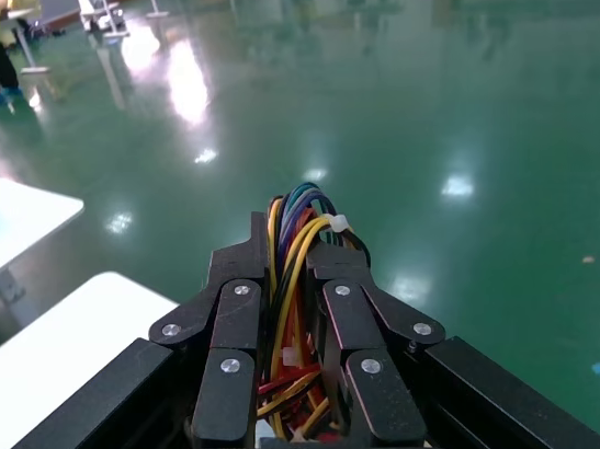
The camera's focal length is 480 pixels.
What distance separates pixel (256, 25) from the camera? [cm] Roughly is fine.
About 561 cm.

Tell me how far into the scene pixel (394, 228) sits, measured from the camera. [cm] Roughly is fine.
About 214 cm.

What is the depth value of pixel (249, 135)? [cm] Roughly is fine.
About 313 cm.

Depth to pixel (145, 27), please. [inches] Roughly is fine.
About 253 in.

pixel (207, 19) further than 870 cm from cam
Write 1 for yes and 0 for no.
0

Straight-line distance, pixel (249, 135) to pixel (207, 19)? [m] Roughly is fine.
About 3.95 m.

